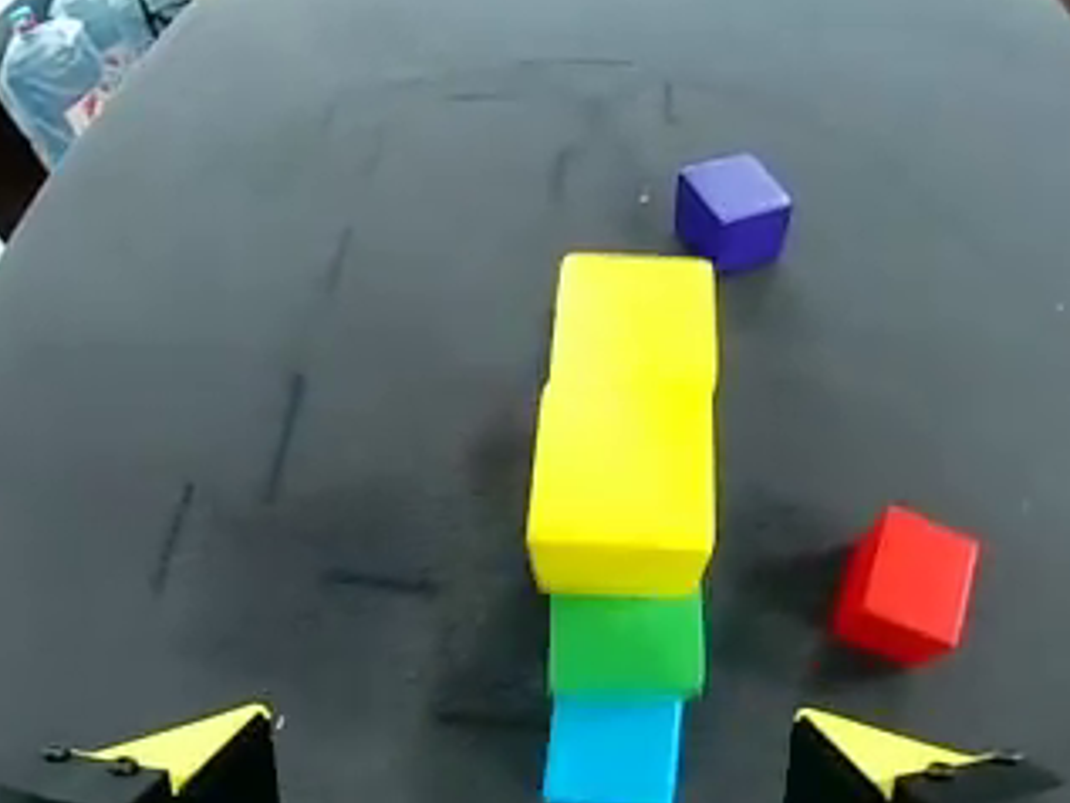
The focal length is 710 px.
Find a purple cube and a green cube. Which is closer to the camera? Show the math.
Purple cube: at (734, 207), depth ≈ 22.4 cm
Green cube: at (612, 646), depth ≈ 13.6 cm
Comparison: 13.6 < 22.4
Answer: green cube
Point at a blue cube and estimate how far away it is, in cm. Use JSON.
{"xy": [612, 747], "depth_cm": 15.3}
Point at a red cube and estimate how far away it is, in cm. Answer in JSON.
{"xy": [913, 571], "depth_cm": 16.5}
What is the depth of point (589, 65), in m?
0.317
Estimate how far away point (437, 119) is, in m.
0.304
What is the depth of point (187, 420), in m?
0.239
